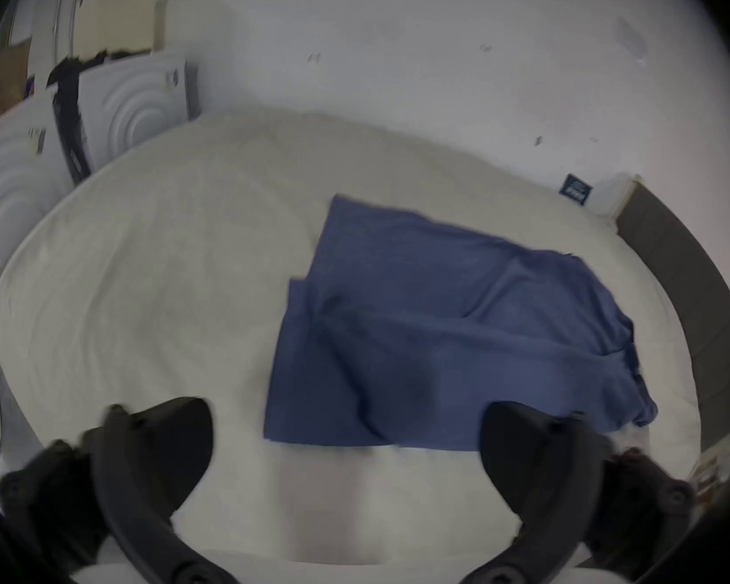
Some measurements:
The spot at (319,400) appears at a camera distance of 19.7cm.
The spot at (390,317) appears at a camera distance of 26.3cm.
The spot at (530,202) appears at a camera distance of 62.2cm.
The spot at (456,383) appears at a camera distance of 22.8cm.
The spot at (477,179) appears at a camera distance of 62.1cm.
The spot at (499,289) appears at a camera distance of 32.8cm.
